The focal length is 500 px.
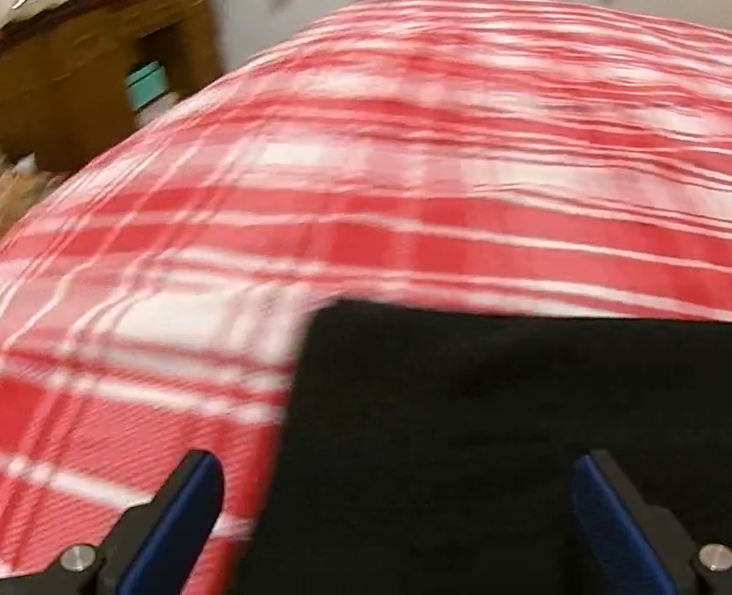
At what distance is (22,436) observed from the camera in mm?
150

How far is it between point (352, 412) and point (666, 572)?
4.11 inches

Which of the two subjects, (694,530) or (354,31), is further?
(354,31)

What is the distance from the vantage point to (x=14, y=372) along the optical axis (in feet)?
0.56

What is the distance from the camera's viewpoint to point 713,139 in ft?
1.15

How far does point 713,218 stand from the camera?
0.26 metres

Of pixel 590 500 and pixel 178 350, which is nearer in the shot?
pixel 590 500

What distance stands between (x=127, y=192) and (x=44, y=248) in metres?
0.07

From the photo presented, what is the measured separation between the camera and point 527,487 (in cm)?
12.5

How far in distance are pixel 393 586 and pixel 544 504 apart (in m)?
0.05

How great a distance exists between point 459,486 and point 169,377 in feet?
0.35

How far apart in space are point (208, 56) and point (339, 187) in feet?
7.20

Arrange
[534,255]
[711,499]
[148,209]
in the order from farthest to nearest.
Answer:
1. [148,209]
2. [534,255]
3. [711,499]

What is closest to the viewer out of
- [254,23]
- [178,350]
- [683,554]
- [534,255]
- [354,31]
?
[683,554]

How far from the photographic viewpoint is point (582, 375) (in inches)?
5.99

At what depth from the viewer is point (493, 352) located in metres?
0.16

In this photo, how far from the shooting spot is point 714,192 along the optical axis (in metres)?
0.28

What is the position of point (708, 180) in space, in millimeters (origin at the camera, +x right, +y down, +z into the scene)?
(249, -90, 294)

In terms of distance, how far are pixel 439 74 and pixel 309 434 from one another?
16.65 inches

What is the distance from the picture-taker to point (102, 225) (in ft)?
0.87

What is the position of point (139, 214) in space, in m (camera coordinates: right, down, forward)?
(-0.133, -0.049, 0.267)

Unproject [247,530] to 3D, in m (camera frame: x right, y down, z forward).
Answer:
(-0.034, 0.066, 0.127)

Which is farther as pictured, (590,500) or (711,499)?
(711,499)
